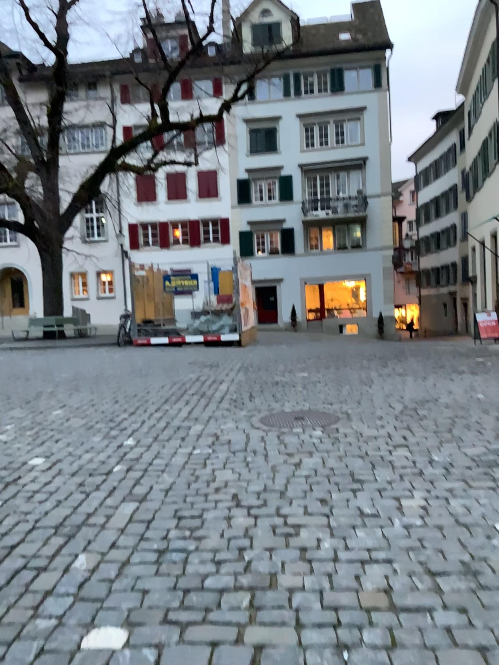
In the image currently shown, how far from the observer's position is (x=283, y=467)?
404 cm

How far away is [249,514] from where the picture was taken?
3230 mm

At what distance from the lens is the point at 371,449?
14.3ft

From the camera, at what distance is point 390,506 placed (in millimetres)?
3262

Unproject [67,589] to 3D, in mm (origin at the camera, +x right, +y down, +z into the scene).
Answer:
(-806, 1180, 2479)

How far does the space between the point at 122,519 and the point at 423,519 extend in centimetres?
170

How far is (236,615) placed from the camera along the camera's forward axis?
2.21 m

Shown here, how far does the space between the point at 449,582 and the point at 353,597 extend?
1.49 feet

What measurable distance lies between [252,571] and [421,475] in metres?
1.64

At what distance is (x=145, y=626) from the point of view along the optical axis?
84.9 inches

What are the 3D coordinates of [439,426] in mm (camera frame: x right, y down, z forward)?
(1681, 889, 4898)

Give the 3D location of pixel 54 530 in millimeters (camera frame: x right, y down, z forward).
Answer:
(-1080, 1141, 3098)

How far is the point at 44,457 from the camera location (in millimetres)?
4434

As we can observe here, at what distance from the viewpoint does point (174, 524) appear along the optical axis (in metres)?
3.12

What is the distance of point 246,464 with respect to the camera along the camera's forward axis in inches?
163
